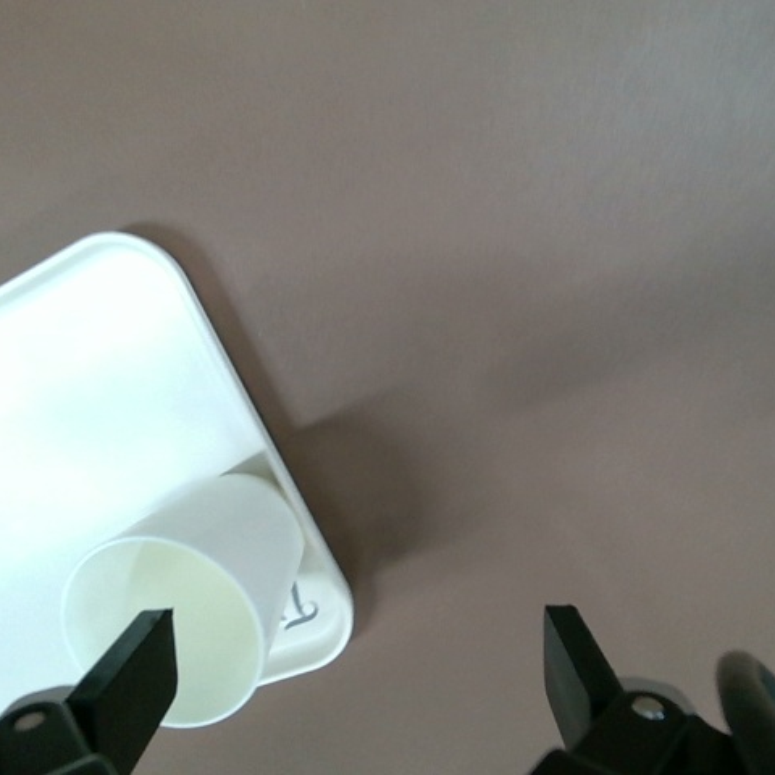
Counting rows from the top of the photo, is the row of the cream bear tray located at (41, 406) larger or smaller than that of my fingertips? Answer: smaller
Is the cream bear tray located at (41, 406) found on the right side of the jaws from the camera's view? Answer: no
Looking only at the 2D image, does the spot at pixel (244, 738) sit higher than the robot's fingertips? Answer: no
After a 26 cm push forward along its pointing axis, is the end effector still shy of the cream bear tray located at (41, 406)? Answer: no
